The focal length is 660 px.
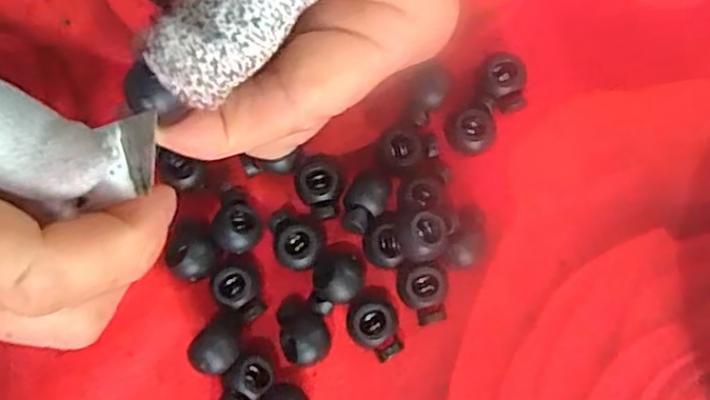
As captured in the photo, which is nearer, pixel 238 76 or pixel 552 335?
pixel 238 76

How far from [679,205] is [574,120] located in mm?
42

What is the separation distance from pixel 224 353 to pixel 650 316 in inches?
5.05

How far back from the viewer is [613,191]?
21.2 centimetres

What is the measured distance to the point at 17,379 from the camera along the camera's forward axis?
0.199 meters

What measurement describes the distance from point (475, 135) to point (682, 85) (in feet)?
0.242

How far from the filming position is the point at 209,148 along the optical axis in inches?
6.41

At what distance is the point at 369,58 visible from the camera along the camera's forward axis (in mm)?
163

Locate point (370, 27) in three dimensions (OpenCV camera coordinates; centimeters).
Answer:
(0.4, -4.2, 16.2)

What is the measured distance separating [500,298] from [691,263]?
0.059m

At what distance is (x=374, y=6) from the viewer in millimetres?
162

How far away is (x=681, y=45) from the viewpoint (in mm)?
222

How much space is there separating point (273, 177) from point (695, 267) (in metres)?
0.135

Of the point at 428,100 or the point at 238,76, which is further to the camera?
the point at 428,100

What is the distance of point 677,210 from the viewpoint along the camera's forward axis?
209mm

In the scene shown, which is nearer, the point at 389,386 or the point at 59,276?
the point at 59,276

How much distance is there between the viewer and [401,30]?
0.163 m

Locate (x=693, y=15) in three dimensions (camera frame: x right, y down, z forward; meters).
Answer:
(0.114, -0.062, 0.224)

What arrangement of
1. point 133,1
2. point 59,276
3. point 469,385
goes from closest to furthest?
point 59,276 → point 469,385 → point 133,1

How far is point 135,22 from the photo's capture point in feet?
0.731

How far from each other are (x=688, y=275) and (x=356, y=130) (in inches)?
4.47

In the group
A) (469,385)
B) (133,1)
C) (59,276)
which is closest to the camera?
(59,276)

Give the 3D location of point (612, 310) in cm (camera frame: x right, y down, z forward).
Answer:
(7.9, 3.4, 20.4)
